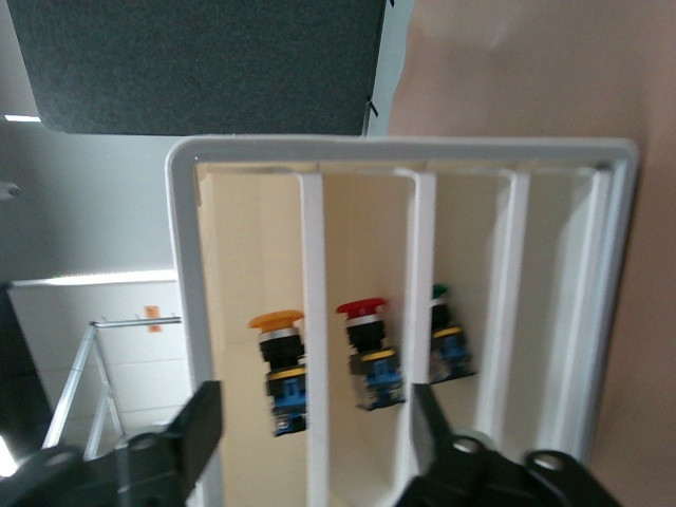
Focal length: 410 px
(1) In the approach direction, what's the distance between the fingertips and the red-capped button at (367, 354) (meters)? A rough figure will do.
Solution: Estimated 0.12 m.
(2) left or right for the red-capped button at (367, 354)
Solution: Right, judging by the image.
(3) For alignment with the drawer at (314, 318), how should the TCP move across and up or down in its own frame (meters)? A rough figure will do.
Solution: Move 0.01 m to the left and 0.02 m up.
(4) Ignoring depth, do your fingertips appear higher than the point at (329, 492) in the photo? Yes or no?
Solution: Yes.
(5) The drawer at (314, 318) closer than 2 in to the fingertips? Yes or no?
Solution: no
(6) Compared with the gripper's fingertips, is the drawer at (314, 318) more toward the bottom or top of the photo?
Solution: The drawer at (314, 318) is closer to the top edge than the gripper's fingertips.
